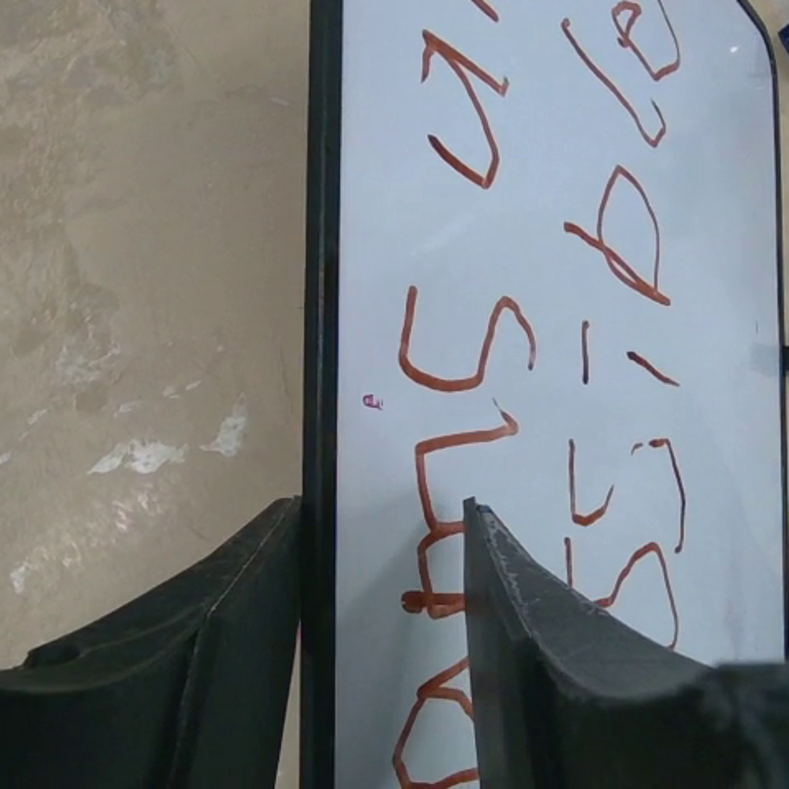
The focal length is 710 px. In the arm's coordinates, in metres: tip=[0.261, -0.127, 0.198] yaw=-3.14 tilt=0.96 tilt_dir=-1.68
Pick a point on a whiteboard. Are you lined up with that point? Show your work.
Whiteboard: at (561, 296)
Going straight down, the gripper lands at: (382, 516)
Offset right in the picture ≈ 0.057 m
Offset up in the picture ≈ 0.061 m
Picture right, in the arm's axes = (cos(yaw), sin(yaw)) = (cos(-3.14), sin(-3.14)) = (-1.000, -0.002)
Picture up, in the arm's axes = (-sin(yaw), cos(yaw)) = (0.002, -1.000)
Move = offset right × picture right + offset up × picture up = 0.057 × (-1.000, -0.002) + 0.061 × (0.002, -1.000) = (-0.057, -0.061) m
Goal = tip + move = (0.261, -0.127) + (-0.057, -0.061) = (0.204, -0.188) m
Distance to move = √((-0.057)² + (-0.061)²) = 0.083 m
Lined up (within 0.02 m)? 0.083 ≥ 0.02, so no
